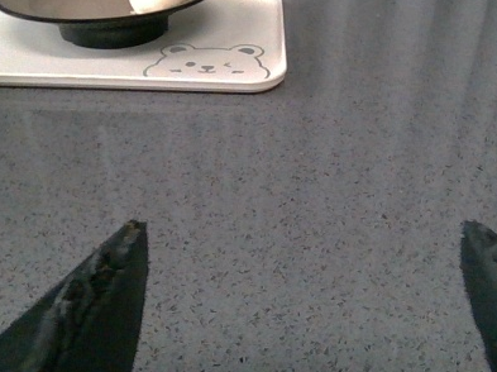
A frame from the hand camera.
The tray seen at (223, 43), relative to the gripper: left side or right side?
left
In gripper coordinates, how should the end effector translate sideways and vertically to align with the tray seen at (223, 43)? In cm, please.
left: 4.1; down: 12.0
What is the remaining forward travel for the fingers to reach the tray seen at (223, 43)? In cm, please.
41.4
